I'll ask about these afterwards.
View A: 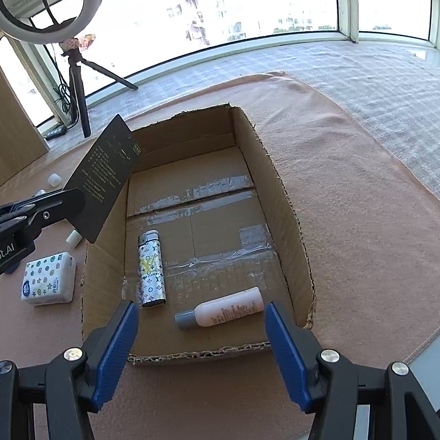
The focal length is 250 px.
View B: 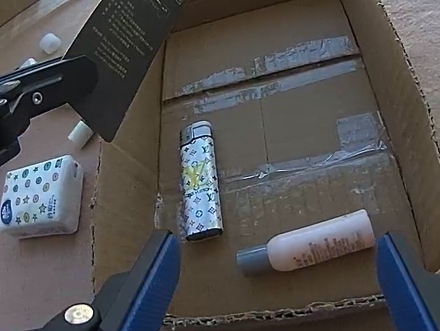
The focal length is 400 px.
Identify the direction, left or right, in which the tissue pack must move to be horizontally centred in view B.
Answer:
right
